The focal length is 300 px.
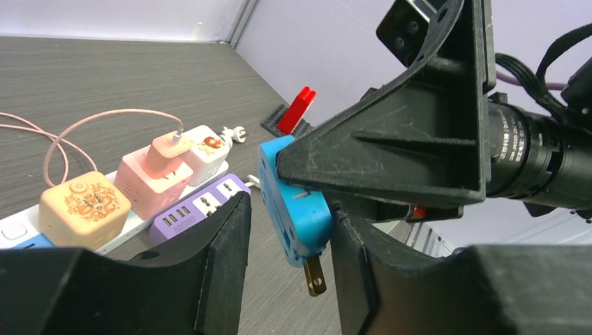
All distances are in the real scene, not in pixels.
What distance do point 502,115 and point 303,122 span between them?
62.2cm

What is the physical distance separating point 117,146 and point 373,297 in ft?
1.545

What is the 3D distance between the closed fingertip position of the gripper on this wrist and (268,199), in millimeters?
16

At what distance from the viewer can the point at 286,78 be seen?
0.855 m

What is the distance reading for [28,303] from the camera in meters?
0.031

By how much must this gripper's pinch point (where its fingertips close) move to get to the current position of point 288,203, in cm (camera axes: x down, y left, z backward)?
(-0.4, 0.0, 2.8)

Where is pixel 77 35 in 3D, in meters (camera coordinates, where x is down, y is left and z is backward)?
(-0.248, 0.408, -0.558)

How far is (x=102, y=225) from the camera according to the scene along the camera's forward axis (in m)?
0.274

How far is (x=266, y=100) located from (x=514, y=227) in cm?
65.2

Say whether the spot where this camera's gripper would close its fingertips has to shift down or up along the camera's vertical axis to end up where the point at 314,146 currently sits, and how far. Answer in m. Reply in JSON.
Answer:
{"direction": "up", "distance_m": 0.027}

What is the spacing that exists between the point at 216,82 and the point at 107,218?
1.598 feet

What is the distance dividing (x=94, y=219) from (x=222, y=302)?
0.247 m

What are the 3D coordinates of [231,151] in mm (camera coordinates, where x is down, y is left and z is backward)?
(-32, 122, -568)

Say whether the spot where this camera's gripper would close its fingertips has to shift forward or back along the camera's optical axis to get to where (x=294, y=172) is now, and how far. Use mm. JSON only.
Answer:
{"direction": "back", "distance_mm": 32}

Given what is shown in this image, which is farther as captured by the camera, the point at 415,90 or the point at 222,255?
the point at 415,90

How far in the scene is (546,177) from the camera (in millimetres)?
167

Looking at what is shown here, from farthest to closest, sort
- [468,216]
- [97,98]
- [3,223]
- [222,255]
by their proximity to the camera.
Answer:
[468,216], [97,98], [3,223], [222,255]

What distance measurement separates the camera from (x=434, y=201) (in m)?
0.121

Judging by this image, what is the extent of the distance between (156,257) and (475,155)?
11.8cm

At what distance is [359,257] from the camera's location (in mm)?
78

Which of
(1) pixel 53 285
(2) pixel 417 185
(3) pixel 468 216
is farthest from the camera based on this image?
(3) pixel 468 216

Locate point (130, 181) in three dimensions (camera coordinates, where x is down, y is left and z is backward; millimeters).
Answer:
(14, 185, -334)

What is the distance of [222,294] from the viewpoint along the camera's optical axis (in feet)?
0.276

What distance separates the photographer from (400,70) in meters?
0.698

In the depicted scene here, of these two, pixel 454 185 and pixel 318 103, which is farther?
pixel 318 103

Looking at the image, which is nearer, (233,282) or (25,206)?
(233,282)

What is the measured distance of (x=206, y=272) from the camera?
0.070 meters
